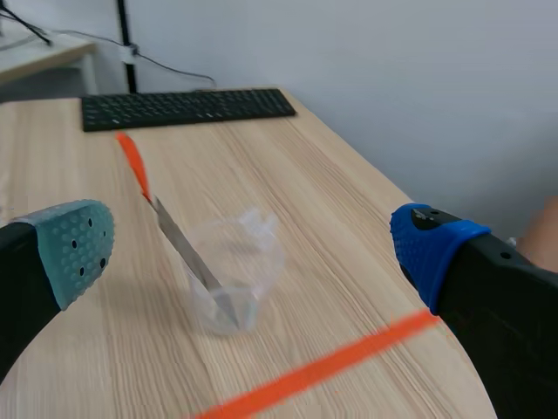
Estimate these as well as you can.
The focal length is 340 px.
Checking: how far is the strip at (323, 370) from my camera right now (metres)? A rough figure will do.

0.33 metres

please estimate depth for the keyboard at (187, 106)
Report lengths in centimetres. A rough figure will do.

68 centimetres

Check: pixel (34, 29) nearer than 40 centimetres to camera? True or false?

false

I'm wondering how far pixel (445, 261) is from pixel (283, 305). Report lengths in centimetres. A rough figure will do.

31 centimetres

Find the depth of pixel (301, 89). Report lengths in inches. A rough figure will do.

33 inches

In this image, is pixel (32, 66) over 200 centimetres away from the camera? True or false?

false

